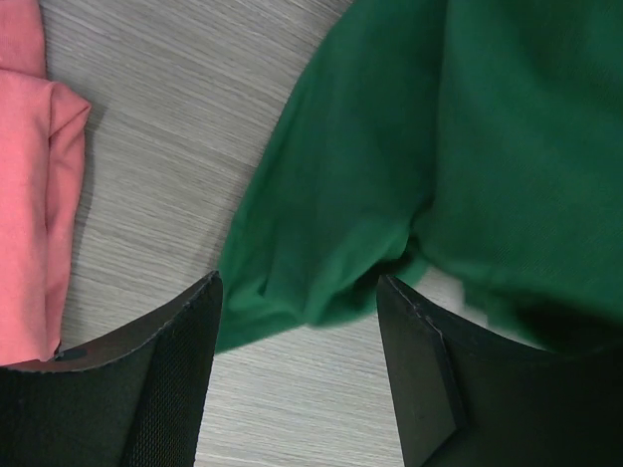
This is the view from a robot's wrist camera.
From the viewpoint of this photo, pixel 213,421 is eleven inches away.
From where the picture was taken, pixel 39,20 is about eight inches away.
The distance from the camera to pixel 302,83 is ten inches.
